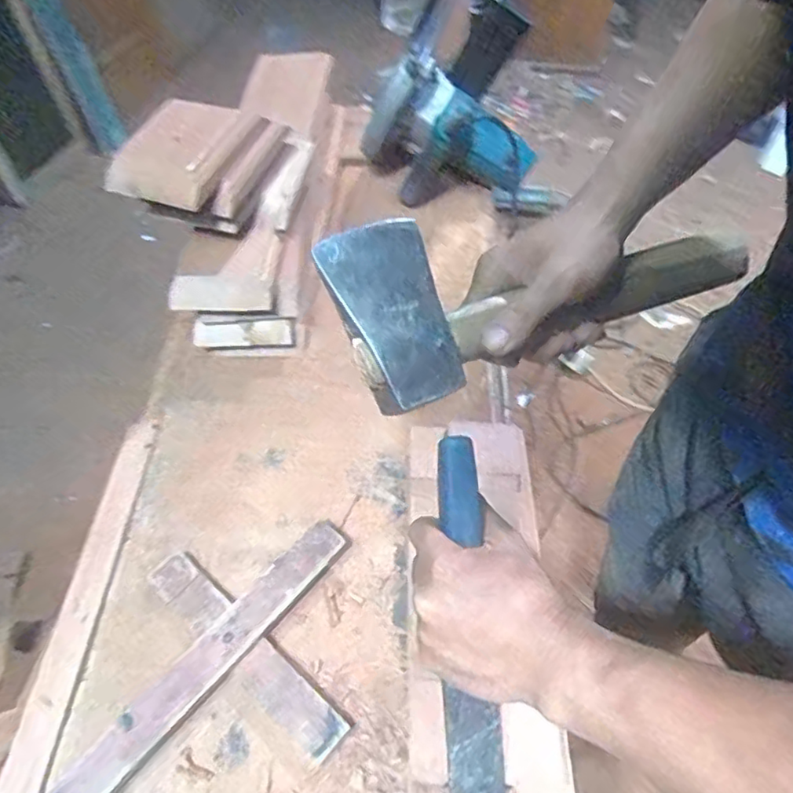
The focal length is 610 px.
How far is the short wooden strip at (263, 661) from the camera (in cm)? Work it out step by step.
Opposite edges: (161, 562), (335, 748)
Actual span: about 21.0 cm
Span in pixels = sqrt((335 - 161)^2 + (748 - 562)^2) = 255 px
Distance from the camera = focal length * actual span / span in pixels = 610 * 21.0 / 255 = 50.2 cm
